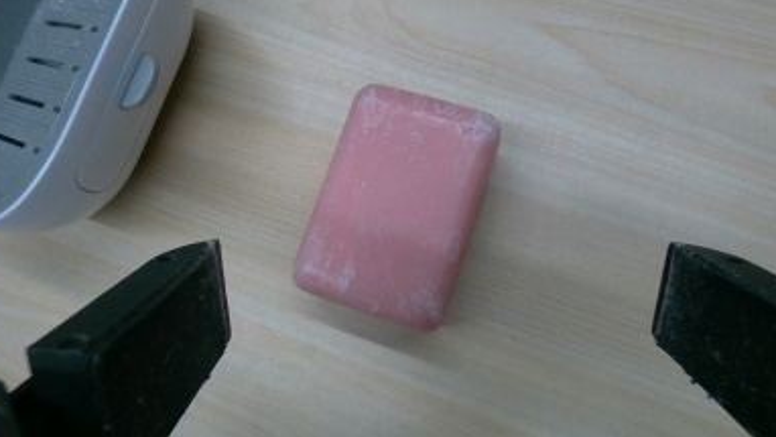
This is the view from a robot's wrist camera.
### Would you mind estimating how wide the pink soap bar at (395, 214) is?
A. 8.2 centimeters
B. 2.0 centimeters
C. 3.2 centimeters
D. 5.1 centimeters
D

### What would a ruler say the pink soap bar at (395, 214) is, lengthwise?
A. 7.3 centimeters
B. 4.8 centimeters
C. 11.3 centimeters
A

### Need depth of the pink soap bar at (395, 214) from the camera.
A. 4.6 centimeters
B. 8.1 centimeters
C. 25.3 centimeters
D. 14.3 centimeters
D

